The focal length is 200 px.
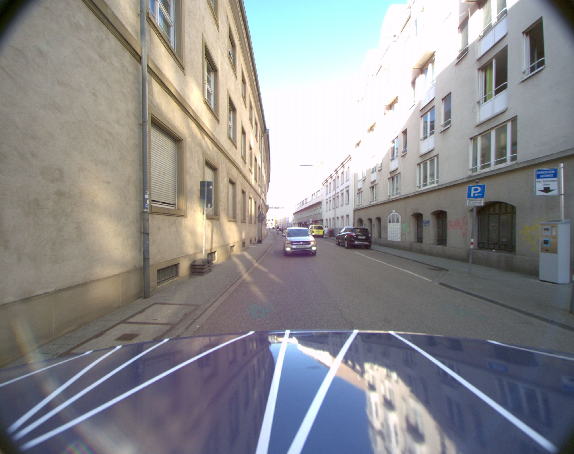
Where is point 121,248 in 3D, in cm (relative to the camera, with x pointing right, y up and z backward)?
(-311, -36, -377)

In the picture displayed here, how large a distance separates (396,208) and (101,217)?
15065 mm

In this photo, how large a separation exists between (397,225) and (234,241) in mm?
10906

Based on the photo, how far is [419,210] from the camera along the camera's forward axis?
454 inches

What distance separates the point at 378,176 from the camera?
658 inches

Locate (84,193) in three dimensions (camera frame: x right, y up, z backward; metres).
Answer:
(-3.13, 0.55, -3.09)

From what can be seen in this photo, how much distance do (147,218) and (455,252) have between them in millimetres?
11606

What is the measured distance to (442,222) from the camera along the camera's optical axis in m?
10.4

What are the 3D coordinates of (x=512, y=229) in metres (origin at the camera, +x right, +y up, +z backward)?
(7.98, -0.02, -7.18)

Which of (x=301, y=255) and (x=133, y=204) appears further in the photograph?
(x=301, y=255)

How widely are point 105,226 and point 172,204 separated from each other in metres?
2.31

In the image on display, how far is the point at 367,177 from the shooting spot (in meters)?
19.1

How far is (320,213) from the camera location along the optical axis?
40.0 meters

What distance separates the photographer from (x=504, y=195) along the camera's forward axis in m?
7.03

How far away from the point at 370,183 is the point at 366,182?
123cm

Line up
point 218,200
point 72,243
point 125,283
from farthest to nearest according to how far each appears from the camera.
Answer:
point 218,200 > point 125,283 > point 72,243

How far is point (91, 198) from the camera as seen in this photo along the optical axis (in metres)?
3.20

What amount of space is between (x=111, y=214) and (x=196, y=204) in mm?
3315

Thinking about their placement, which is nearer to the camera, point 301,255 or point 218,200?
point 218,200

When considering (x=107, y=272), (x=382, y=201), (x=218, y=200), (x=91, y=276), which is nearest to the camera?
(x=91, y=276)

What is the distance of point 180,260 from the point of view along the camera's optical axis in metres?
5.77

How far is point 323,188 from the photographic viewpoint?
38685 mm

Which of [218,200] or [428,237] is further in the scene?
[428,237]
